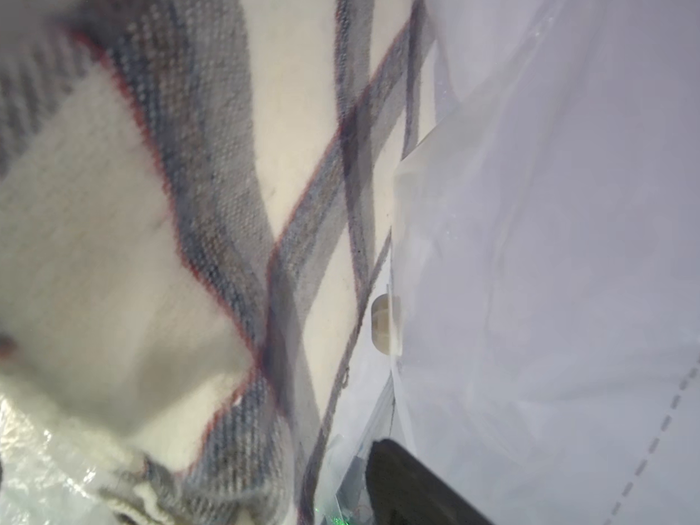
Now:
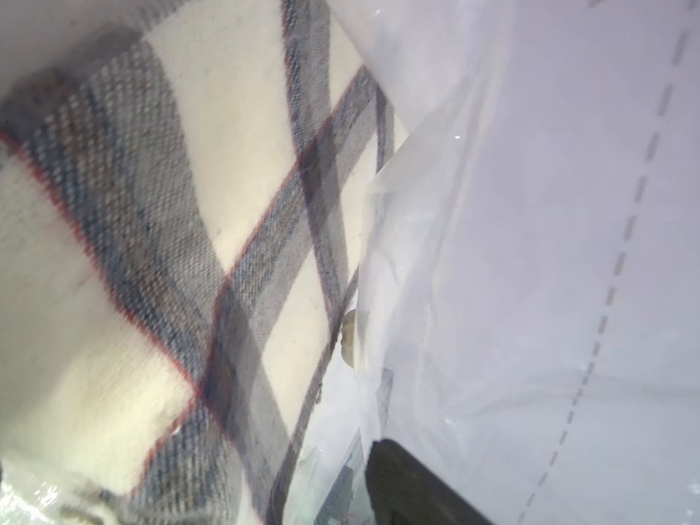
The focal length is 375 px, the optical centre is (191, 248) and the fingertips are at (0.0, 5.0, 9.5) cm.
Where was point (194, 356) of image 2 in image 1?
[255, 322]
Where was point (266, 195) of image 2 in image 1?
[311, 161]
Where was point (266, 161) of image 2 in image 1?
[313, 123]
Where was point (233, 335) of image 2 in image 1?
[282, 306]
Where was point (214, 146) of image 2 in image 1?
[273, 96]
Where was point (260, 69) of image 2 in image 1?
[316, 18]
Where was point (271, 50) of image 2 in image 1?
out of view
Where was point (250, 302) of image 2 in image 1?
[295, 274]
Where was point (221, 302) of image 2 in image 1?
[272, 269]
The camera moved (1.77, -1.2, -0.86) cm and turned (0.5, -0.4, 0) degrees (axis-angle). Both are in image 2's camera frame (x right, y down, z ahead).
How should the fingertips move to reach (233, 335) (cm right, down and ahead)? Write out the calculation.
In image 1: (282, 306)
Lens distortion: small
Without the rotation = (282, 306) rotated by (-0.5, 0.4, 0) degrees = (285, 309)
Shift in x = 285 - 233 = 52 px
Pixels from centre = 285 - 191 = 94 px
Depth = (focal length · move right - pixels from centre · move ahead) / shift = (375 · 1.77 - 94 · (-0.86)) / 52 = (663.75 - (-80.84)) / 52 = 744.59 / 52 = 14.3 cm
Right of the camera ≈ 1.6 cm
Down from the camera ≈ 3.1 cm
Offset = (right, down, depth) - fingertips = (1.6, 3.1, 14.3) - (0.0, 5.0, 9.5) = (1.6, -1.9, 4.8) cm
Between the fingers? no
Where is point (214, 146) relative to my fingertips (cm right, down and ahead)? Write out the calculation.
In image 1: (273, 96)
Lens distortion: small
Without the rotation = (273, 96) rotated by (-0.5, 0.4, 0) degrees = (275, 100)
Shift in x = 275 - 214 = 61 px
Pixels from centre = 275 - 191 = 84 px
Depth = (focal length · move right - pixels from centre · move ahead) / shift = (375 · 1.77 - 84 · (-0.86)) / 61 = (663.75 - (-72.24)) / 61 = 735.99 / 61 = 12.1 cm
Right of the camera ≈ 0.7 cm
Down from the camera ≈ -3.1 cm
Offset = (right, down, depth) - fingertips = (0.7, -3.1, 12.1) - (0.0, 5.0, 9.5) = (0.7, -8.1, 2.6) cm
Between the fingers? no
